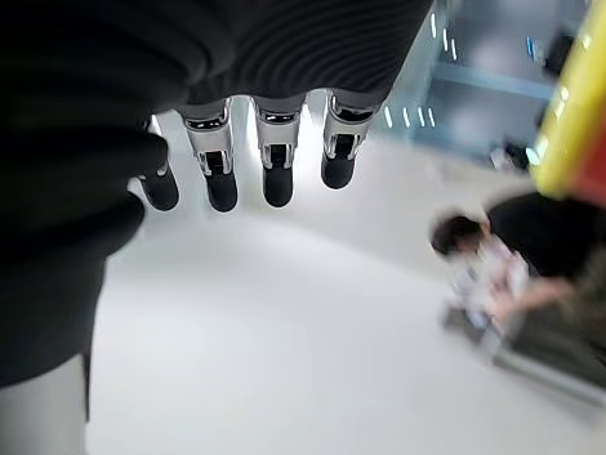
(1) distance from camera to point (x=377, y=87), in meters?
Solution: 0.101 m or so.
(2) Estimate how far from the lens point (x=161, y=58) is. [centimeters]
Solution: Maybe 5.6 cm.
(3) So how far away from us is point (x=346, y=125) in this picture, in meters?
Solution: 0.147 m or so.
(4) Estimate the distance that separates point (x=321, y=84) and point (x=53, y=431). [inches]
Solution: Looks like 3.4 in.
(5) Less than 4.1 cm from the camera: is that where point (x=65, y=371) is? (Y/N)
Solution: N
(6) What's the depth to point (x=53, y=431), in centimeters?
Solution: Depth: 6.2 cm.
